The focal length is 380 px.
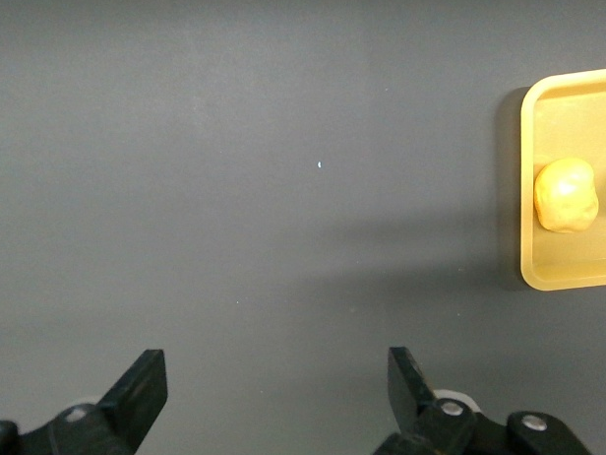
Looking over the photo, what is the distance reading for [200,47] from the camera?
458 millimetres

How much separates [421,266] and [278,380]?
0.258 m

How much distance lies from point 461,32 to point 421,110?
100 mm

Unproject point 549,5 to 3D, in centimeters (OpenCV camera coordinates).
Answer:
(28.7, -25.9, 44.2)

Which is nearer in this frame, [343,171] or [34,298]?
[343,171]

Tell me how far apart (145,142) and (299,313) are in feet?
0.991

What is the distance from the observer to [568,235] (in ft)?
1.613

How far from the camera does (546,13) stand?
0.444 m

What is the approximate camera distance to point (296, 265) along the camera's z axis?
510 millimetres

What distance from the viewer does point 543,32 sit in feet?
1.470

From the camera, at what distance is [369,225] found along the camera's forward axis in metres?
0.498

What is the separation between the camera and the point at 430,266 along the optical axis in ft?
1.664

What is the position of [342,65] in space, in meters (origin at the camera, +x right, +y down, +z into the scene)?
(0.048, -0.195, 0.460)

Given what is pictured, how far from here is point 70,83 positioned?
0.469m

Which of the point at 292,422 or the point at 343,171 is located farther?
the point at 292,422

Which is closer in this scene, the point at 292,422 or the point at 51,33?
the point at 51,33

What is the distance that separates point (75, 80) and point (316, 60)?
0.299 metres

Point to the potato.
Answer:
(566, 194)
